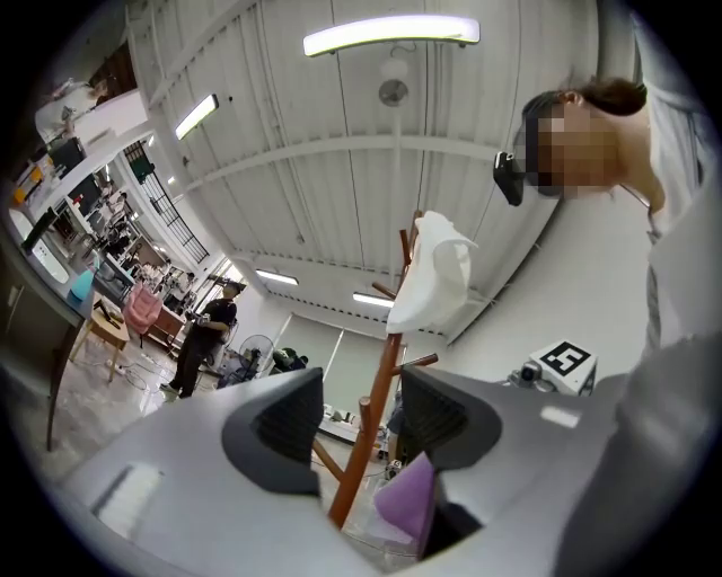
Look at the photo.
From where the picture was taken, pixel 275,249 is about 311 centimetres away.
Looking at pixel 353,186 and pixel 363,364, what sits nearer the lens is pixel 353,186.
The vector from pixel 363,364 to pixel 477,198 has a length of 383 centimetres.
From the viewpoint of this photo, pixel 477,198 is 141 centimetres away.
